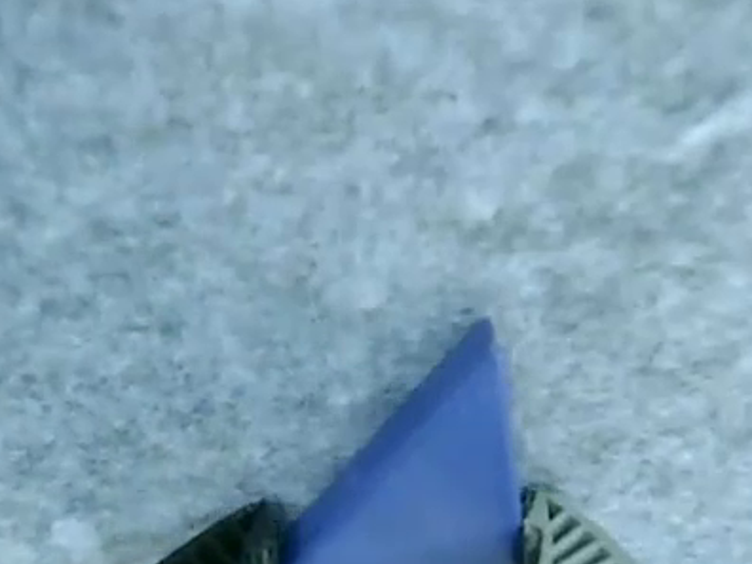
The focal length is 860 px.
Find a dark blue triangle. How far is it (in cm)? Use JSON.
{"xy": [416, 515], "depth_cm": 11.0}
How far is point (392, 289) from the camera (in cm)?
9.6
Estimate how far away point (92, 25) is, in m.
0.077
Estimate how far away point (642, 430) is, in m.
0.111
